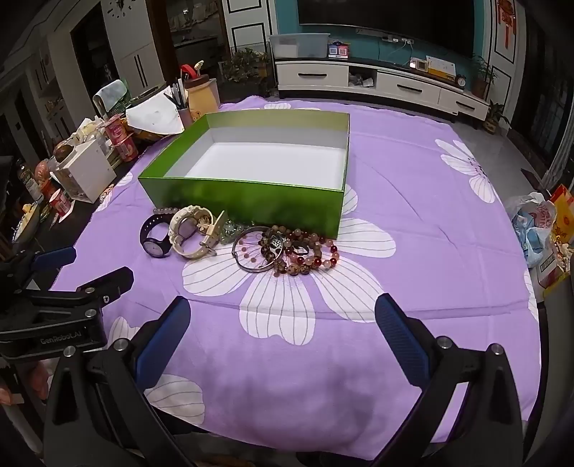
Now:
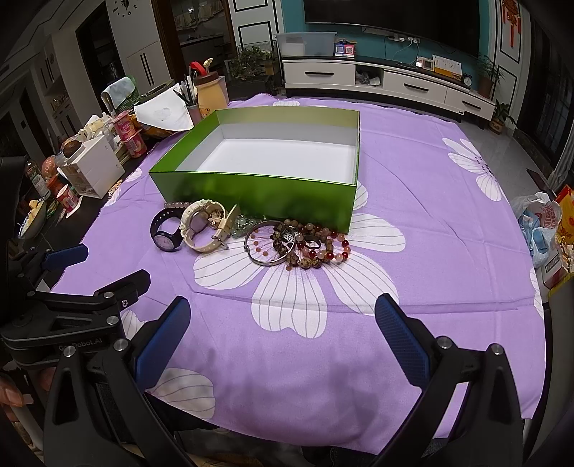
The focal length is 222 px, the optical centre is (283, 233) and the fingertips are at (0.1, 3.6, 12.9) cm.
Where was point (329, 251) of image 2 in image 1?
[317, 258]
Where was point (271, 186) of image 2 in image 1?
[259, 192]
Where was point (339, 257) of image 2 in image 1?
[327, 263]
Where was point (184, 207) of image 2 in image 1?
[172, 213]
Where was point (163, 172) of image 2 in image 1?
[151, 178]
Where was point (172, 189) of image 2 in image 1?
[161, 195]
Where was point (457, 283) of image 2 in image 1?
[448, 288]
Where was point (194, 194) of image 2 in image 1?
[183, 200]
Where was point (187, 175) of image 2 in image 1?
[175, 181]
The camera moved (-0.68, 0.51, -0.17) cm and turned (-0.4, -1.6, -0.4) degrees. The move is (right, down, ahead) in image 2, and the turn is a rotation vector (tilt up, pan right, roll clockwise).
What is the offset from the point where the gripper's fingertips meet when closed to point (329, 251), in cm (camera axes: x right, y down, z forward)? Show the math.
Match in image 1: (317, 258)
Lens distortion: small
Without the rotation = (317, 258) rotated by (0.4, 1.6, 0.4) degrees = (323, 257)
Parallax in x = 323 - 329 = -6 px, too small to triangulate
Estimated depth ≈ 23.6 cm
Right of the camera = (x - centre x) × depth / focal length = (329 - 283) × 23.6 / 222 = 4.9 cm
Down from the camera = (y - centre y) × depth / focal length = (251 - 233) × 23.6 / 222 = 1.9 cm
From the fingertips = (right, down, depth) - fingertips = (4.9, 1.9, 23.6) - (0.1, 3.6, 12.9) = (4.8, -1.7, 10.7) cm
Would the fingertips close on that exact spot? no
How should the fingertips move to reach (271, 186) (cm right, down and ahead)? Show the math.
Match in image 1: (259, 192)
Lens distortion: small
Without the rotation = (259, 192) rotated by (0.4, 1.6, 0.4) degrees = (266, 190)
Parallax in x = 266 - 271 = -5 px, too small to triangulate
Estimated depth ≈ 22.6 cm
Right of the camera = (x - centre x) × depth / focal length = (271 - 283) × 22.6 / 222 = -1.2 cm
Down from the camera = (y - centre y) × depth / focal length = (186 - 233) × 22.6 / 222 = -4.8 cm
From the fingertips = (right, down, depth) - fingertips = (-1.2, -4.8, 22.6) - (0.1, 3.6, 12.9) = (-1.3, -8.4, 9.7) cm
Would the fingertips close on that exact spot? no
